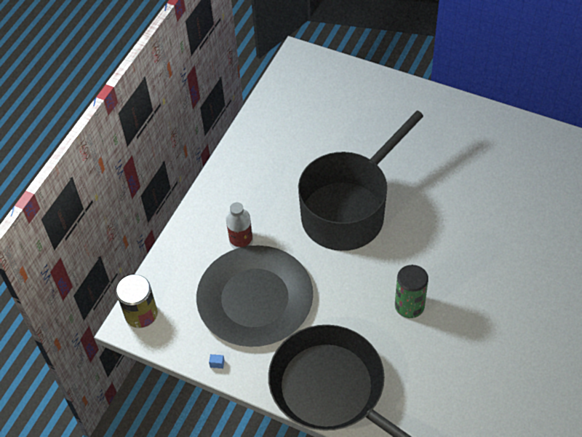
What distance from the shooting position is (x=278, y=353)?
214.2cm

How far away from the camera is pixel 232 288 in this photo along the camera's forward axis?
2278 mm

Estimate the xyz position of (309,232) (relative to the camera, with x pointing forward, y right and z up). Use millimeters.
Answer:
(2333, 42, -32)

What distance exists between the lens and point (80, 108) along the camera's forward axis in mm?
3535

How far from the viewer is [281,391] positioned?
213.0 centimetres

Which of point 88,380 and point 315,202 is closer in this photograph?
point 315,202

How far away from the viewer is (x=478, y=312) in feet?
7.30

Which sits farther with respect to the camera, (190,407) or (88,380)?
(190,407)

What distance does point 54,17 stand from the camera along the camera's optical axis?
3794 millimetres

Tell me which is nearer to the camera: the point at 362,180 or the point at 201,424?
the point at 362,180

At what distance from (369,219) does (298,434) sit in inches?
33.00

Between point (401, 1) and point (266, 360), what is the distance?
1.97 meters

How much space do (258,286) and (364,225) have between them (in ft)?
0.89

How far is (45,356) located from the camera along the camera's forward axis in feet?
8.04

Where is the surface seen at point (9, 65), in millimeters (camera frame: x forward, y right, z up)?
(3662, -1006, 545)

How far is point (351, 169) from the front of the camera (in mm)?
2388

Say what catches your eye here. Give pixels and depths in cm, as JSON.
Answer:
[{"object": "bottle", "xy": [238, 226], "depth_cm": 226.3}, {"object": "block", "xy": [216, 361], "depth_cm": 215.3}]

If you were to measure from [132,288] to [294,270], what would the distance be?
365 mm
